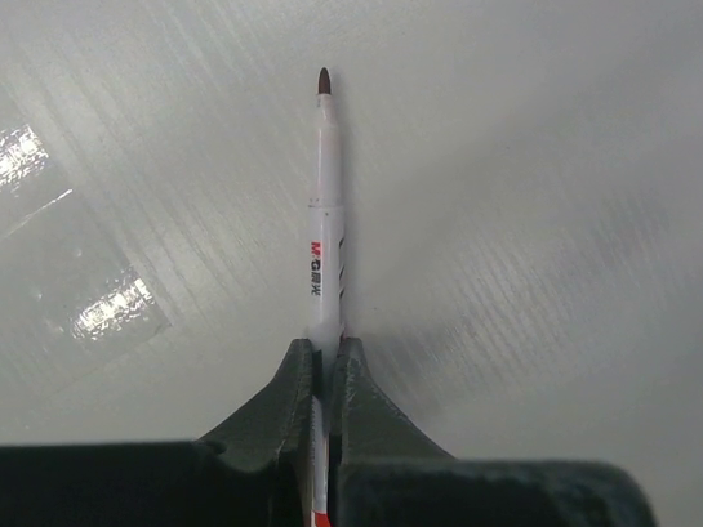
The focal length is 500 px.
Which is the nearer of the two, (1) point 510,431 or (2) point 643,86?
(2) point 643,86

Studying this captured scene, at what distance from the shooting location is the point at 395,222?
0.140 meters

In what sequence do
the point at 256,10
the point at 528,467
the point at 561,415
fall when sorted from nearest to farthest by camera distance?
the point at 528,467
the point at 256,10
the point at 561,415

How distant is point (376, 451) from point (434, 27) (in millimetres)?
107

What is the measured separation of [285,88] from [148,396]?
3.92 inches

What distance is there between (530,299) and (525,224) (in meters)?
0.022

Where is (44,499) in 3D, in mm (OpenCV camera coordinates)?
(-20, 15, 32)

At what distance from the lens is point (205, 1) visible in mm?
131

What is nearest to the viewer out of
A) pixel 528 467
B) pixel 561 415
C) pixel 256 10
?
pixel 528 467

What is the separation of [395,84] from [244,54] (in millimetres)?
41

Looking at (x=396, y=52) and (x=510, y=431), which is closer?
(x=396, y=52)

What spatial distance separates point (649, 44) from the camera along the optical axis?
13.0 cm

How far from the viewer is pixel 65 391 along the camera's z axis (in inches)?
6.03

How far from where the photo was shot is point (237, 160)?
13.8cm

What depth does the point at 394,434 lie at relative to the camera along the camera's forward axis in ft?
0.269

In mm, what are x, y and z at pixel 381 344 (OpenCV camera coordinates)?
(9, 24, 148)

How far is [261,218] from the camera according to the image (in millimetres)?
141

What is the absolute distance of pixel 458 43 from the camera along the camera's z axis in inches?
5.16

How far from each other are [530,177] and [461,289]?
0.120 ft

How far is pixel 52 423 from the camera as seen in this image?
15.5 centimetres

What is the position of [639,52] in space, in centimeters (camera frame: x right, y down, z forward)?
(7.6, -5.6, 13.0)

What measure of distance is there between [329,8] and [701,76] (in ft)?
0.329
